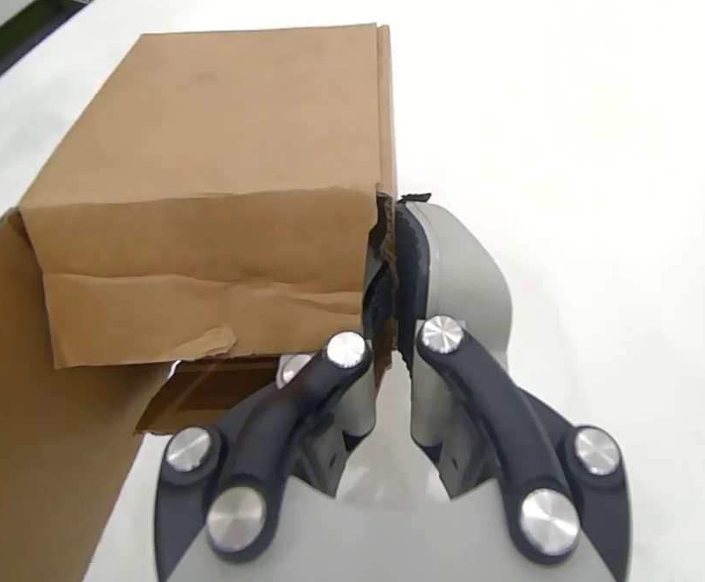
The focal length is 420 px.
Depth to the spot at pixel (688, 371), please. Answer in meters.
Estimated at 0.147 m.
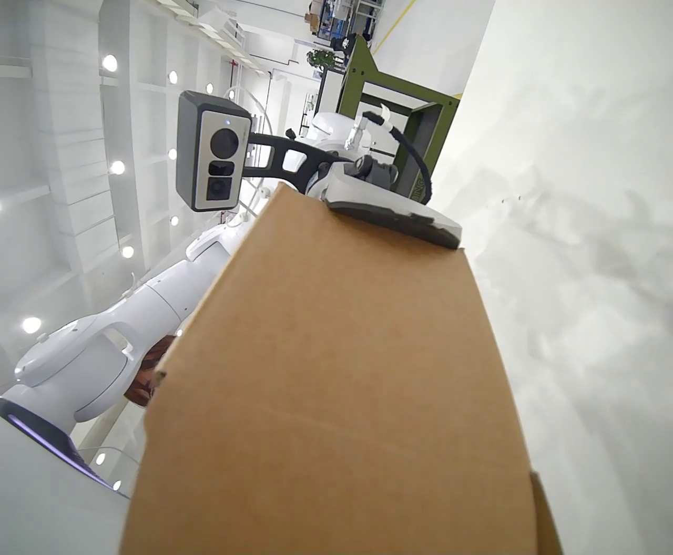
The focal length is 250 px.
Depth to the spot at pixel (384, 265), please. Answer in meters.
Estimated at 0.085 m.
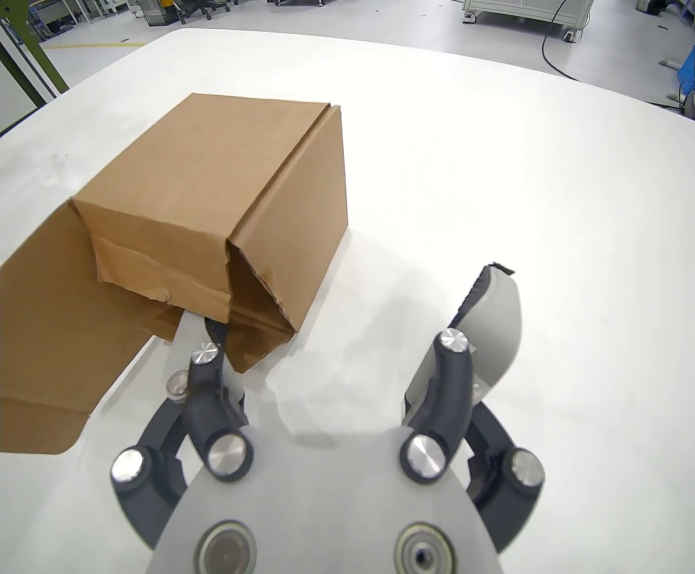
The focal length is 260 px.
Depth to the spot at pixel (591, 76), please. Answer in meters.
Estimated at 1.390 m.
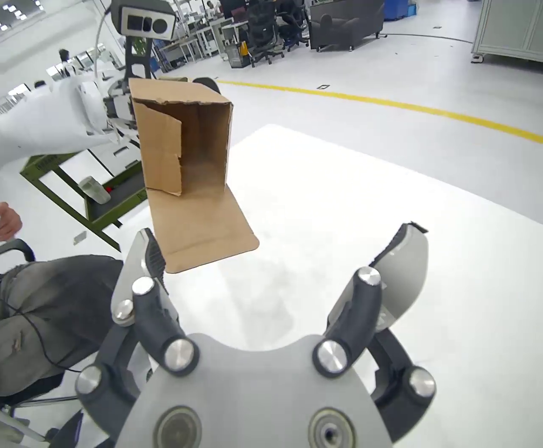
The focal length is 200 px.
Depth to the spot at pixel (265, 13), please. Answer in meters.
Estimated at 3.136 m.
